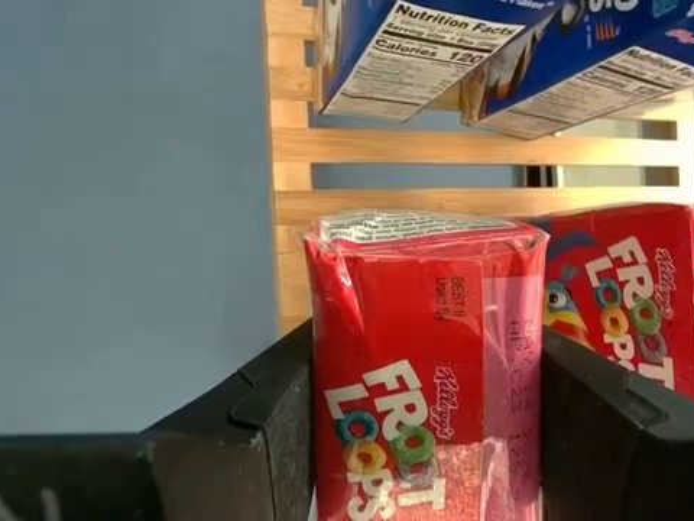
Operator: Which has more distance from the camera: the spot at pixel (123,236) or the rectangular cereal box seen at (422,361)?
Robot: spot at pixel (123,236)
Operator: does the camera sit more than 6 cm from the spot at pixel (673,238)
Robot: Yes
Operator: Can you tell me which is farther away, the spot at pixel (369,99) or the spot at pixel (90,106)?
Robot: spot at pixel (90,106)
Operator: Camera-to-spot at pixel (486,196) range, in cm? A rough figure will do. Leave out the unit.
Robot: 23
